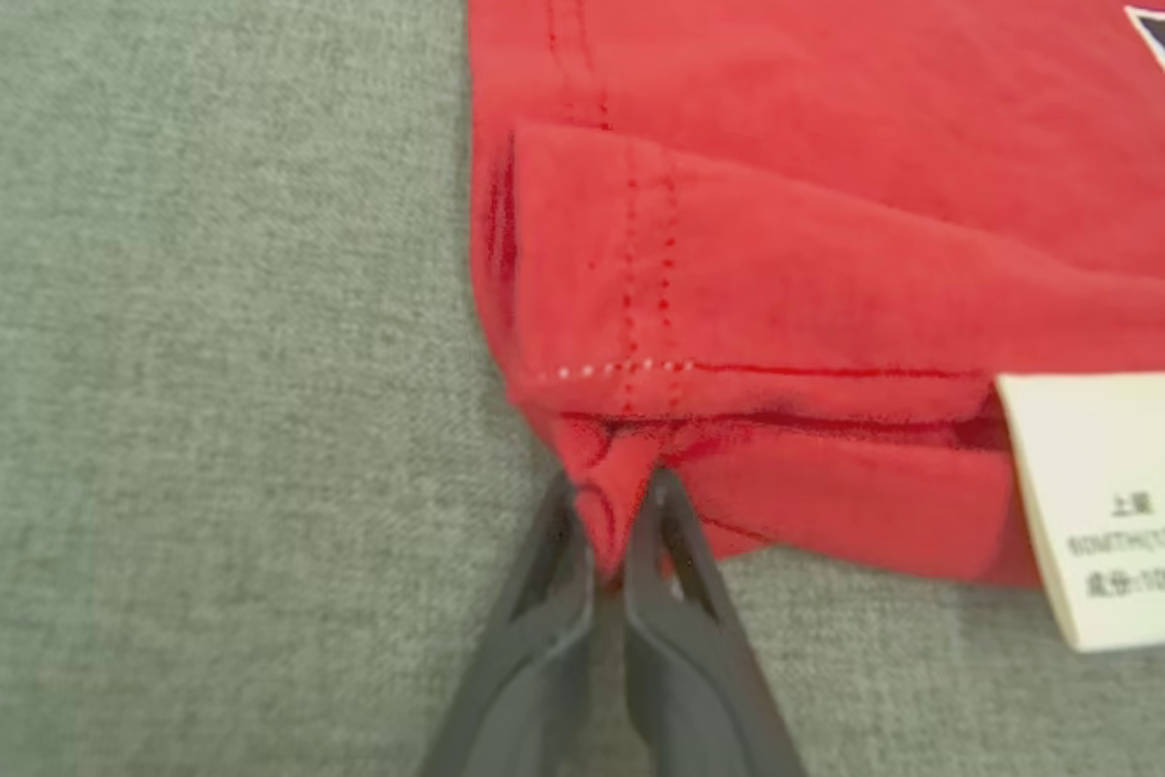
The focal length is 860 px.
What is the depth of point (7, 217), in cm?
9.3
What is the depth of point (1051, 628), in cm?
10.3
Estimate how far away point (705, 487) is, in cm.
9.6
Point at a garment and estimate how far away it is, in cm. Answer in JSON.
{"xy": [973, 103], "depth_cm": 14.0}
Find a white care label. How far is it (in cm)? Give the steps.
Location: (1121, 473)
Endpoints: (1099, 376), (1159, 644)
Apparent size = √((1159 − 1099)² + (644 − 376)²) = 275 px
True size ≈ 3.1 cm
Distance from the camera = focal length × true size / apparent size = 860 × 3.1 / 275 = 9.7 cm
